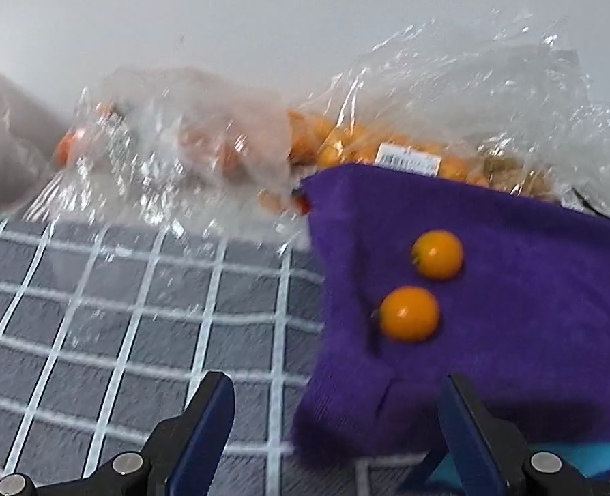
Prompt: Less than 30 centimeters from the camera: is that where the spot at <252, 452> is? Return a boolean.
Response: True

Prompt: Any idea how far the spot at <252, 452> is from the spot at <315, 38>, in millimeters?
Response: Around 386 millimeters

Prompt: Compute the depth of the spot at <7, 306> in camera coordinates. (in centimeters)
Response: Around 21.4 centimeters

